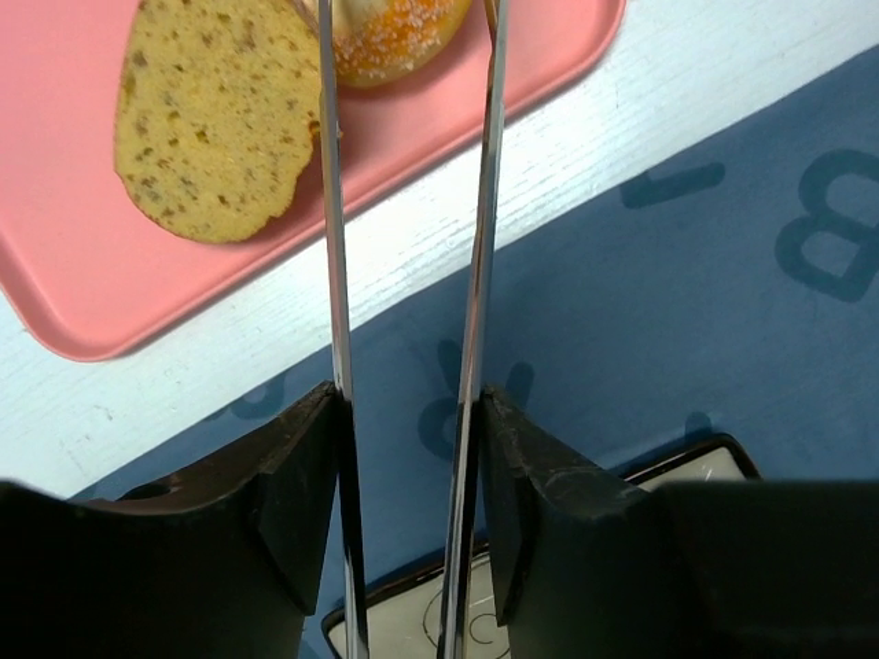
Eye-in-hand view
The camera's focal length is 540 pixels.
Operator: How far back from the lens is the placemat at (x=701, y=301)?
Robot: Around 23.2 centimeters.
Operator: Where along the depth axis is the bread at (x=217, y=110), counting from the camera?
Robot: Around 19.6 centimeters.
Operator: So if I just push forward from here, do I pass within 4 centimeters of the bread at (x=217, y=110)? True or false?
Robot: False.
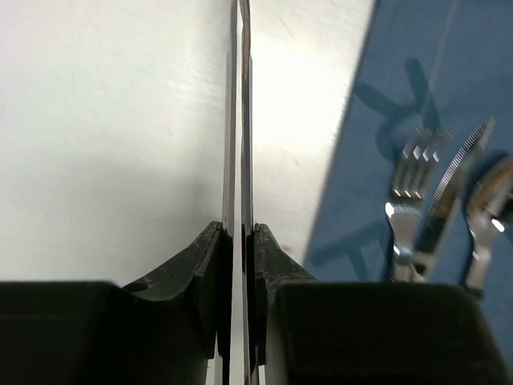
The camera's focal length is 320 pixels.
Operator: How far back from the lens is the cutlery at (x=490, y=204)?
Robot: Around 19.9 centimeters.
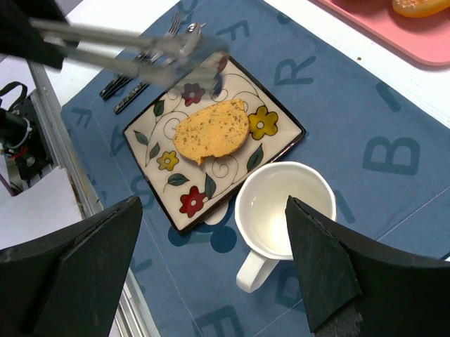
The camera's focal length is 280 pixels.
Operator: How far back from the lens is the placemat at (x=378, y=150)?
Robot: Around 32.1 centimeters.
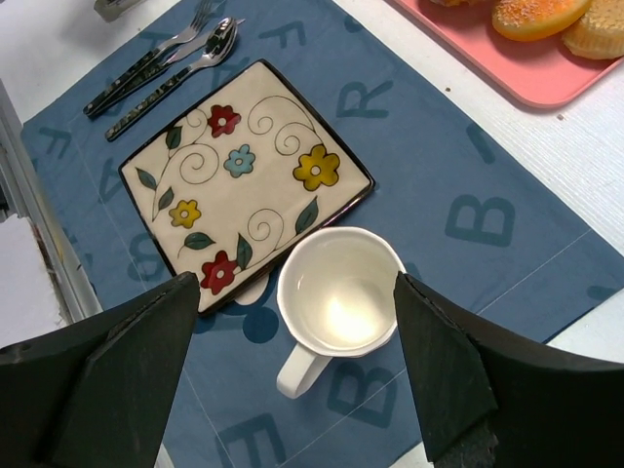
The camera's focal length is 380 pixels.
Operator: How far back from the lens is the bread at (x=523, y=19)?
Robot: Around 34.9 centimeters.
